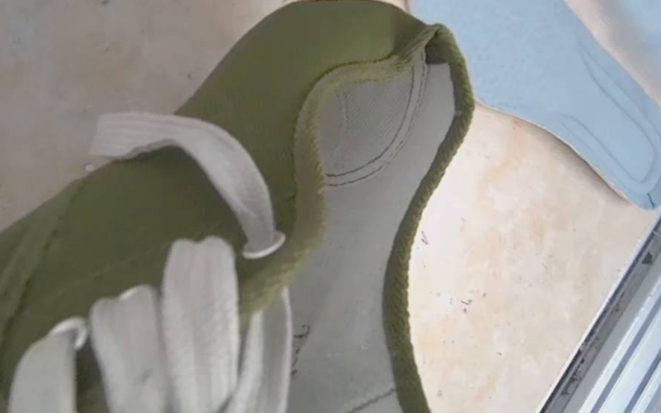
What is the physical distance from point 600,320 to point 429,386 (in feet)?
0.466

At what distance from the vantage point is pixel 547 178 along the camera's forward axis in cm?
32.8

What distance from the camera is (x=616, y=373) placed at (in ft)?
1.218

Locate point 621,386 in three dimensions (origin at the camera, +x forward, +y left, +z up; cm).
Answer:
(37.4, -19.9, -11.6)

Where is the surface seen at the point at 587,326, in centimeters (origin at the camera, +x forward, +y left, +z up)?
(35.7, -17.0, -7.4)

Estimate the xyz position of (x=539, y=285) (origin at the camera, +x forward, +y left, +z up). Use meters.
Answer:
(0.333, -0.130, -0.046)

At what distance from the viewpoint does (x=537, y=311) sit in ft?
1.095

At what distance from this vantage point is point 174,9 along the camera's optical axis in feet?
0.708

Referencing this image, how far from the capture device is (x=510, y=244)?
1.046ft

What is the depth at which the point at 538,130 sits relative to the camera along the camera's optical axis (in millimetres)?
321

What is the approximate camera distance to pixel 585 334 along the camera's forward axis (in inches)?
14.04

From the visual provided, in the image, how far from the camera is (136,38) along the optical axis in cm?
21.0

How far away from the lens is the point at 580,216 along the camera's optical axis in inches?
13.53
